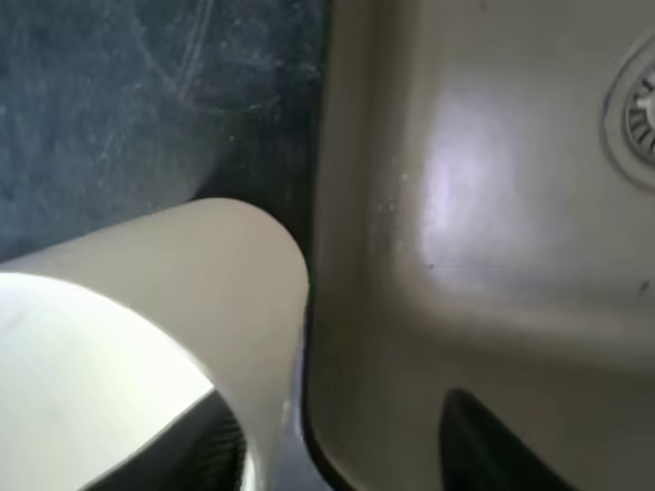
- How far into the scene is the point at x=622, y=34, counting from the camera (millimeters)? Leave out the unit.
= 122
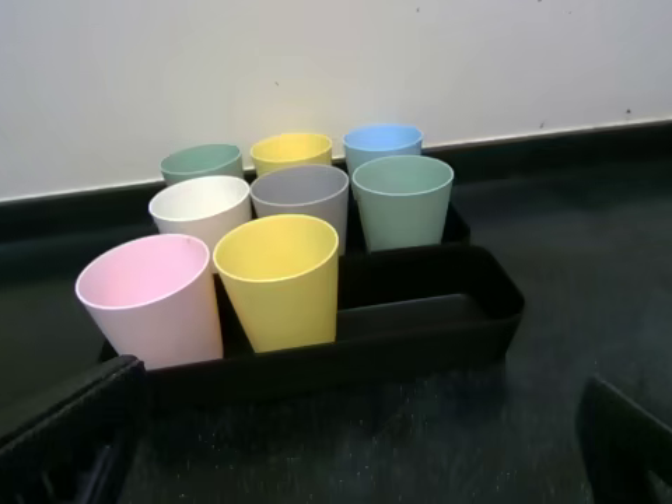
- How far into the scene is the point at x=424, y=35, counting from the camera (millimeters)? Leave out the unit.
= 434
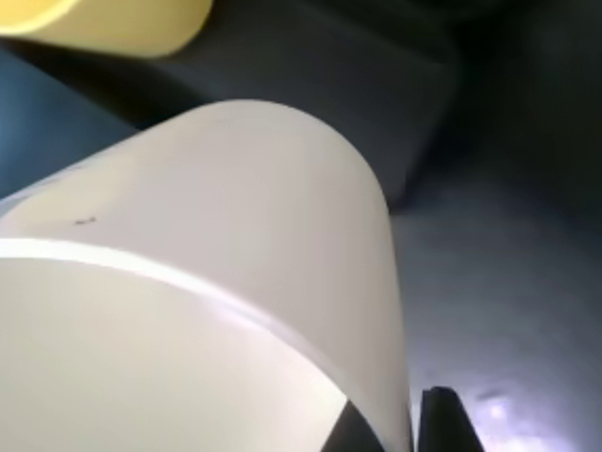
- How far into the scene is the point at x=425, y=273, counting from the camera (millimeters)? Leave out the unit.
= 262
